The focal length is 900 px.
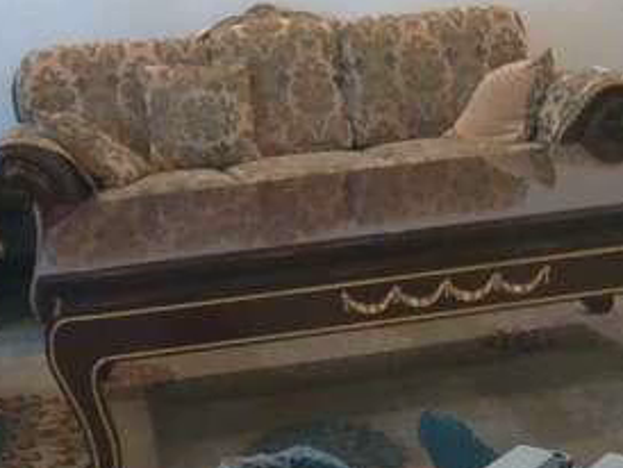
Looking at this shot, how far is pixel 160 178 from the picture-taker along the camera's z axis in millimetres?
3184

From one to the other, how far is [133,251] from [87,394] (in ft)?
1.027

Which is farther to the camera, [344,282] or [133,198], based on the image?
[133,198]

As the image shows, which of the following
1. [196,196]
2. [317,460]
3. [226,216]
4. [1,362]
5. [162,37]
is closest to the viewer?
[317,460]

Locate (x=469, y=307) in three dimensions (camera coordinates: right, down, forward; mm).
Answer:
(329, 157, 1985)

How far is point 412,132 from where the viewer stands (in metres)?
3.680

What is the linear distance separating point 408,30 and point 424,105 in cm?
30.8

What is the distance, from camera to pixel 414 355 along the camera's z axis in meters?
2.606

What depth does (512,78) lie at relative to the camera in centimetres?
348.3

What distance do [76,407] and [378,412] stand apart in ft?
2.581

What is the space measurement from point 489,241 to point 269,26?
1942 millimetres

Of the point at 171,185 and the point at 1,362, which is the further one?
the point at 171,185

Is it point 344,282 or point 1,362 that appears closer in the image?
point 344,282

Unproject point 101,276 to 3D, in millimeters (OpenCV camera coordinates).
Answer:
(-414, 84, 1732)

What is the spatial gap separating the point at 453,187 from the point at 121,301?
93.3 centimetres

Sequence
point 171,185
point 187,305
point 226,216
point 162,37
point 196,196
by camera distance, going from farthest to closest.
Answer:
point 162,37 > point 171,185 > point 196,196 > point 226,216 > point 187,305

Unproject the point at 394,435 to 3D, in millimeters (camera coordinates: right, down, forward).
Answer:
(185, 464, 2123)

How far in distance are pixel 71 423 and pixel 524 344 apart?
4.231 ft

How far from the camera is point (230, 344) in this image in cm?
186.5

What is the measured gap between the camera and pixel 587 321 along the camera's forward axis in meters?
2.807

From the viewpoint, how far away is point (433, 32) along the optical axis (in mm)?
3695

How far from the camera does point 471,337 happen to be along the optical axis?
2.728 m

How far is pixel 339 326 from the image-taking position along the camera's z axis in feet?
6.268
